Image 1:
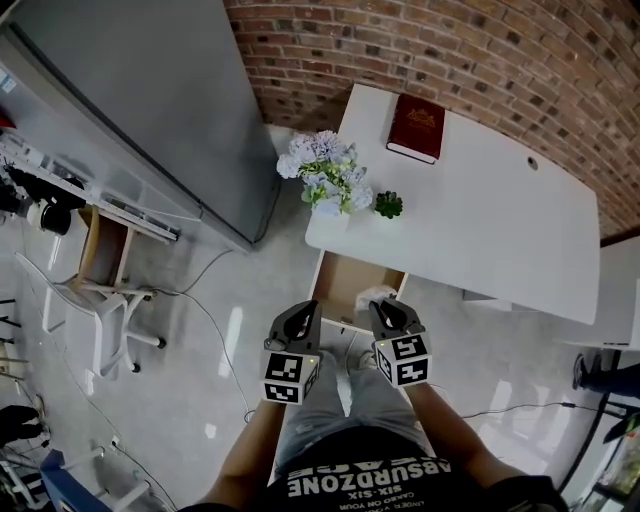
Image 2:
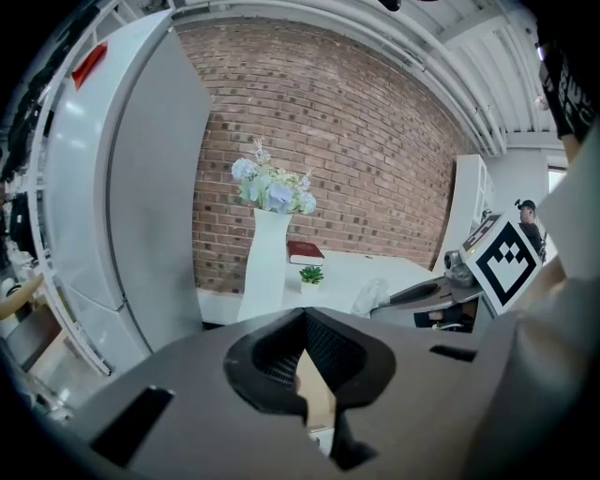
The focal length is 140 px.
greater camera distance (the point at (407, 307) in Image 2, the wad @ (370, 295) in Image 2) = The wad @ (370, 295) in Image 2
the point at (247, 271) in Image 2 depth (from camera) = 0.29 m
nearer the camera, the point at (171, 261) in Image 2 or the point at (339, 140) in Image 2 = The point at (171, 261) in Image 2
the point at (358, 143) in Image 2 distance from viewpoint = 0.79 m
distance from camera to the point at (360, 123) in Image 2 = 0.75 m
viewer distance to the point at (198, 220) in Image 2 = 0.73 m
